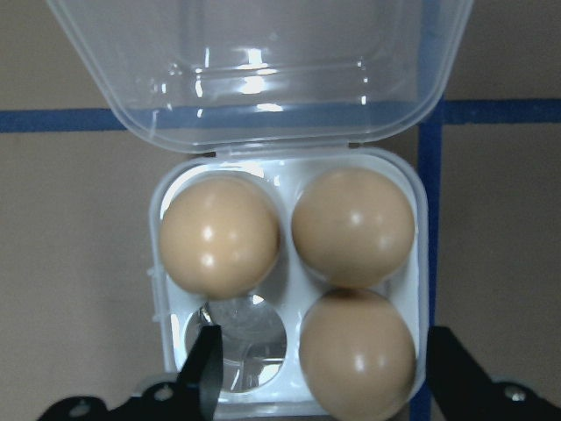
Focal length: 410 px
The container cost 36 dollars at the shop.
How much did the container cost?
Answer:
36 dollars
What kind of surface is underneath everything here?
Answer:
A brownish-grey surface with blue lines
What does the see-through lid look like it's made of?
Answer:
Clear plastic
How far apart, point to point, are the small white four-hole egg tray at (166,342) and point (402,367) in inches? Reply in plain English.
Answer:
~4.2 in
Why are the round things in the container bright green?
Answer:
They aren't green; they are a tan or light brown colour.
